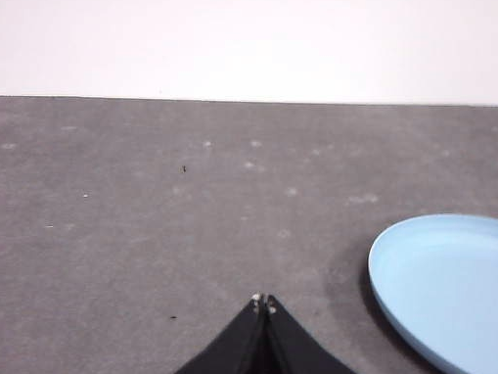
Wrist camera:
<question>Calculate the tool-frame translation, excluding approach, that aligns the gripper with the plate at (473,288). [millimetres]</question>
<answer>It's 165 mm right and 102 mm down.</answer>
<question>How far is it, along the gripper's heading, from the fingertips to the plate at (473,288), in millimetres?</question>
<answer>197 mm more.</answer>
